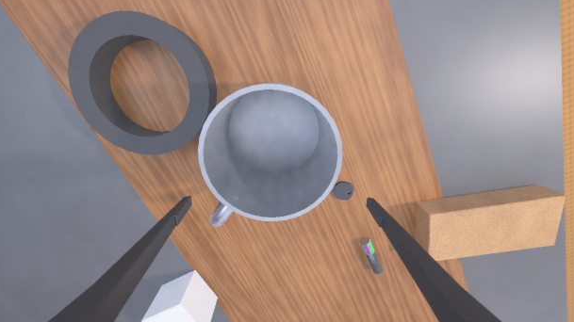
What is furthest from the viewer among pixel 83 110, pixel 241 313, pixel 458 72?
pixel 241 313

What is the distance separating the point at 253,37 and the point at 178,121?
0.10m

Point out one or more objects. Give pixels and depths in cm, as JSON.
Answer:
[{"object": "mug", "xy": [269, 153], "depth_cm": 22.5}, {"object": "cube", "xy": [182, 305], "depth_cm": 23.0}, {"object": "box", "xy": [489, 222], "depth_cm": 23.0}, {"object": "battery", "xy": [371, 255], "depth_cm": 25.7}, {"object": "key", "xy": [342, 190], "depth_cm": 24.0}]

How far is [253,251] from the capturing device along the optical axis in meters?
0.27

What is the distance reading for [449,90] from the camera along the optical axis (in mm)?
215

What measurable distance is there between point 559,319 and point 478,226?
226 millimetres

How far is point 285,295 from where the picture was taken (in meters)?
0.29

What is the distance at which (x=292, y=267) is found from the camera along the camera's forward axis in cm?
27.3

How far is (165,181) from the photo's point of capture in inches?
9.27

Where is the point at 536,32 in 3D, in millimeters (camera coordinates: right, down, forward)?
(206, -106, 202)

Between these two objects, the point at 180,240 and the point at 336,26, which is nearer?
the point at 336,26

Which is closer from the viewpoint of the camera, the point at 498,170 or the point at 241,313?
the point at 498,170

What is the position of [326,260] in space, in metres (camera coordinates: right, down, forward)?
(0.043, 0.112, 0.271)

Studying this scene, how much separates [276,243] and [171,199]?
119mm

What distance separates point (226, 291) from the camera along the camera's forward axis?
28.2cm

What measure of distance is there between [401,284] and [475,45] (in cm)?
25.6

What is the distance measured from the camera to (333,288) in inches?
11.18

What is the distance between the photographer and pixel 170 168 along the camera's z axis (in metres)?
0.23
